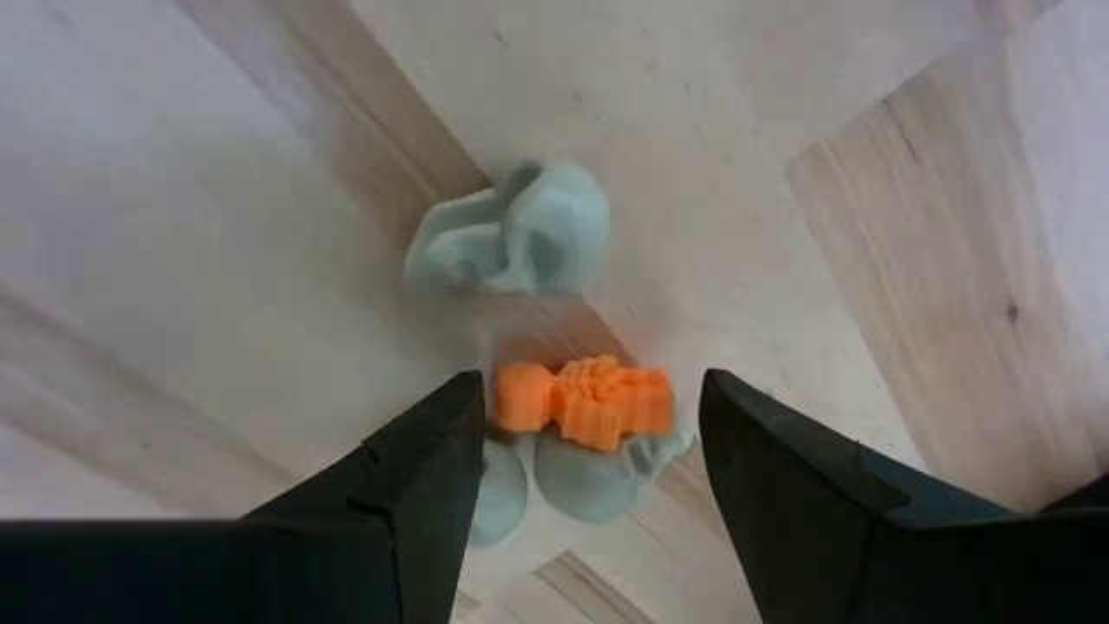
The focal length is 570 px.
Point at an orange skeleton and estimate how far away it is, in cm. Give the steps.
Location: (607, 401)
Edge pixels: (498, 403), (673, 403)
Apparent size = 673 - 498 = 175 px
True size: about 3.4 cm
Distance from the camera = focal length * true size / apparent size = 570 * 3.4 / 175 = 11.1 cm
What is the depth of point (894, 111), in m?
0.10
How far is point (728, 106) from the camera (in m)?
0.10
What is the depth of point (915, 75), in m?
0.10
